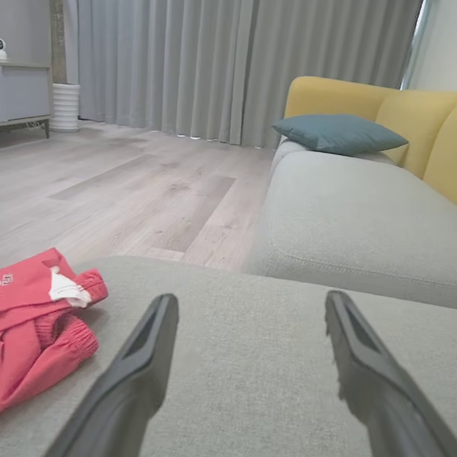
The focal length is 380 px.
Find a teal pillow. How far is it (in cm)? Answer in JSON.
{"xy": [346, 135], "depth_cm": 163.2}
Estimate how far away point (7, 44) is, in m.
2.593
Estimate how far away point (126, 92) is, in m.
3.594
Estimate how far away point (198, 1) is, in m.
3.202
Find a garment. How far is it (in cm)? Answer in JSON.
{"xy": [5, 344], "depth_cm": 26.6}
